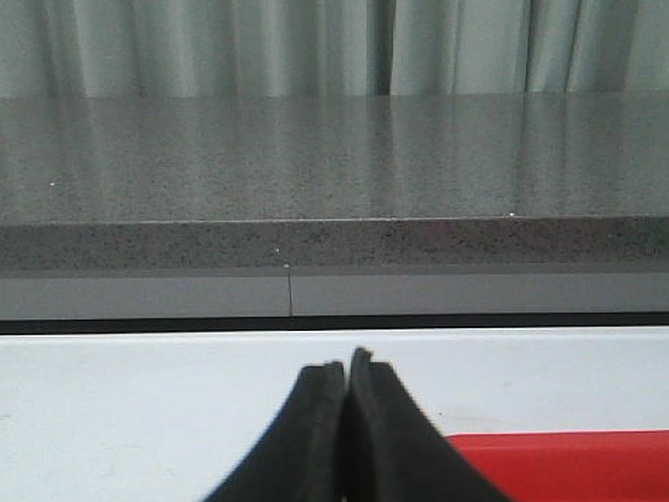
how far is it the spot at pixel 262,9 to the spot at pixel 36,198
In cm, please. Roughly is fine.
Somewhere around 61 centimeters.
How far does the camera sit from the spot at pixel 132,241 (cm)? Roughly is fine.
Around 55 centimeters.
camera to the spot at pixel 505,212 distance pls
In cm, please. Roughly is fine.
That's 54 centimeters.
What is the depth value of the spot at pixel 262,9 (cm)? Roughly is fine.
About 109 centimeters.
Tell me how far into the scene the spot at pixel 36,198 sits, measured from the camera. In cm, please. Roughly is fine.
Roughly 61 centimeters from the viewpoint.
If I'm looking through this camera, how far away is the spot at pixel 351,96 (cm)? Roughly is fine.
The spot at pixel 351,96 sits about 112 centimeters away.
